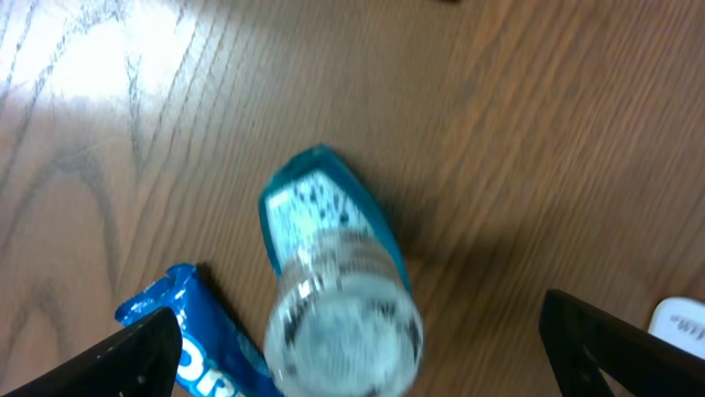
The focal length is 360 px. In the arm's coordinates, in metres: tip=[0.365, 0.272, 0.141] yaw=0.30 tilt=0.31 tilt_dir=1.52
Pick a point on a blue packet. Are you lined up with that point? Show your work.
Blue packet: at (224, 369)
Going straight down, the gripper lands at: (348, 328)
Error right in the picture ≈ -0.064 m
Error up in the picture ≈ -0.088 m
Picture right, in the arm's axes = (cos(yaw), sin(yaw)) = (cos(0.30), sin(0.30)) = (0.955, 0.296)
Picture up, in the arm's axes = (-sin(yaw), cos(yaw)) = (-0.296, 0.955)
Move = error right · picture right + error up · picture up = -0.064 · (0.955, 0.296) + (-0.088) · (-0.296, 0.955) = (-0.035, -0.103) m
Goal = tip + move = (0.365, 0.272) + (-0.035, -0.103) = (0.330, 0.169) m
Distance to move = √((-0.035)² + (-0.103)²) = 0.109 m
Lined up (within 0.02 m)? 0.109 ≥ 0.02, so no
